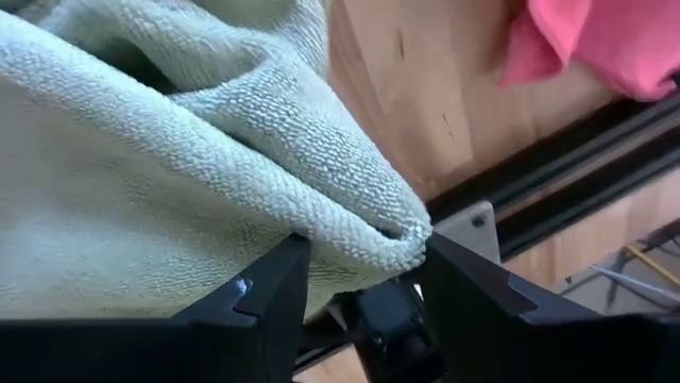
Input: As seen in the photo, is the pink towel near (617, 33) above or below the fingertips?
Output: above
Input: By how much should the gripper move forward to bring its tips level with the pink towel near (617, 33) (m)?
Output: 0.083
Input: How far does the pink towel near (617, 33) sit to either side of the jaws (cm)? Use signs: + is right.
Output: 12.3
